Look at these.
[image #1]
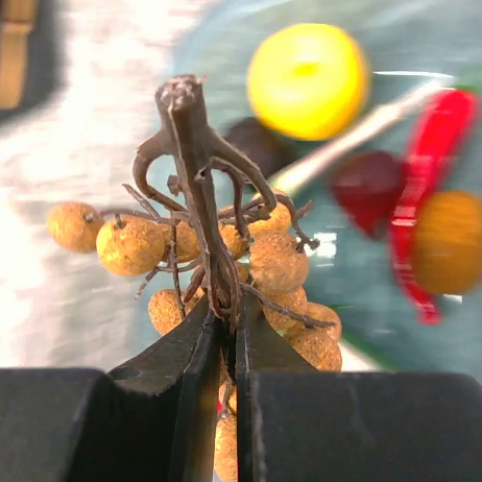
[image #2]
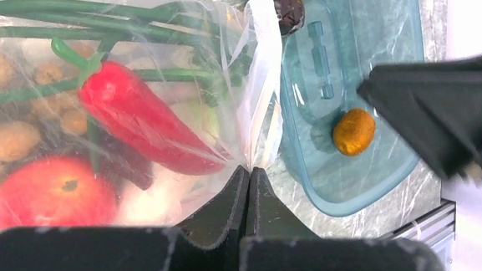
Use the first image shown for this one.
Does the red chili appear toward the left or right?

Right.

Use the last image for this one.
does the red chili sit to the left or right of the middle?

Left.

